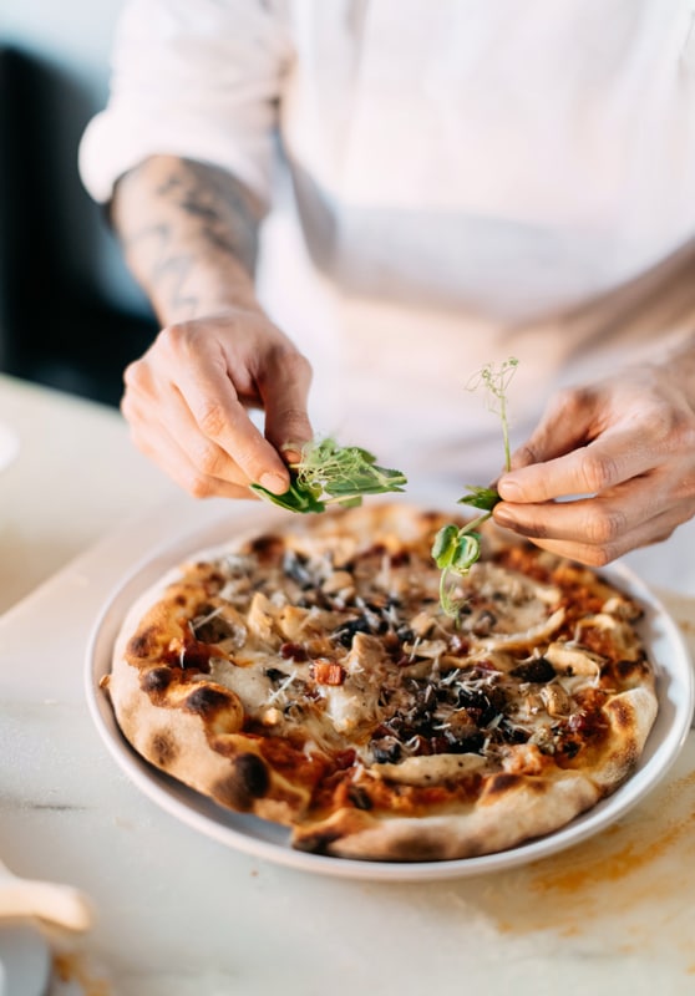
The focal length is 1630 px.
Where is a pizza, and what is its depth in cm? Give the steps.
Location: (386, 685)
Edge pixels: (113, 662), (655, 707)
Size in pixels = √((655 − 113)² + (707 − 662)²) = 544 px
True size ≈ 28.9 cm
Distance = focal length × true size ÷ size in pixels = 1630 × 28.9 ÷ 544 = 86.6 cm
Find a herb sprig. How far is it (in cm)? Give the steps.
Location: (467, 535)
Edge pixels: (447, 613), (512, 356)
Size in pixels = √((512 − 447)² + (613 − 356)²) = 265 px
True size ≈ 14.1 cm
Distance = focal length × true size ÷ size in pixels = 1630 × 14.1 ÷ 265 = 86.7 cm
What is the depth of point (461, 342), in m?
1.17
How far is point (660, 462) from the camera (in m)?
0.88
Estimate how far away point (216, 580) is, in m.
0.96
